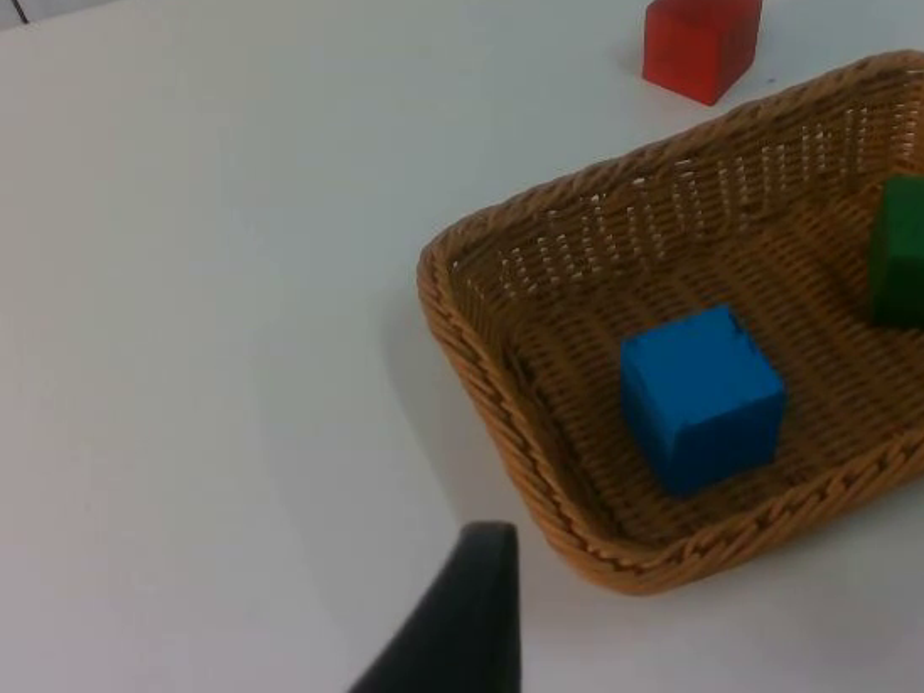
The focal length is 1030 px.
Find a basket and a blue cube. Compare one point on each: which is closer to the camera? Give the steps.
Basket: pixel (744, 211), depth ≈ 51.4 cm
Blue cube: pixel (702, 393), depth ≈ 39.8 cm
Comparison: 39.8 < 51.4
Closer to the camera: blue cube
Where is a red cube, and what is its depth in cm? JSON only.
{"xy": [702, 22], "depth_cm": 56.9}
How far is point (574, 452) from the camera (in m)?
0.45
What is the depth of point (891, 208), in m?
0.46
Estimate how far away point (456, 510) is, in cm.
44.0
